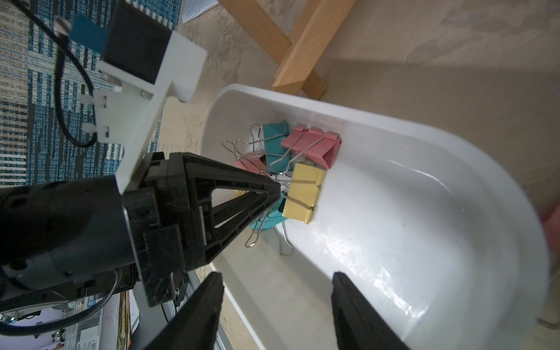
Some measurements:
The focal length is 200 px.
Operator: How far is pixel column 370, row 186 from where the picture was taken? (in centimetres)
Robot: about 15.6 centimetres
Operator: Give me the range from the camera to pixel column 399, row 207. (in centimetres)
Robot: about 14.2 centimetres
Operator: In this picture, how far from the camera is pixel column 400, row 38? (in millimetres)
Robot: about 147 millimetres
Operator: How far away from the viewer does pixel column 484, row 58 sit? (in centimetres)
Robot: about 11.6 centimetres
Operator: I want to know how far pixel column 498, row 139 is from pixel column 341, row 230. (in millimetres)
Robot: about 112 millimetres
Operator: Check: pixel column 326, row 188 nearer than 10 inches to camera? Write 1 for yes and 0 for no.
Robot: 1
